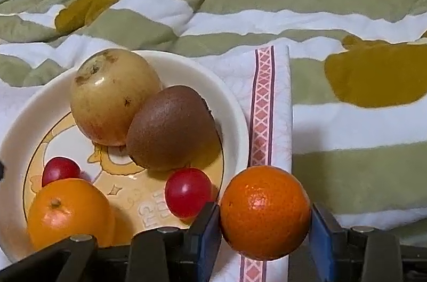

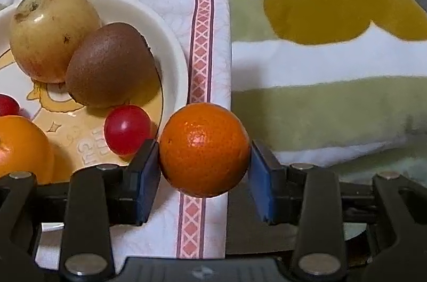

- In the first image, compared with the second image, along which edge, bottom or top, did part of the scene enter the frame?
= top
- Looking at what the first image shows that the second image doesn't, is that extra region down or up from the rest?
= up
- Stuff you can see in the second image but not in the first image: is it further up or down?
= down
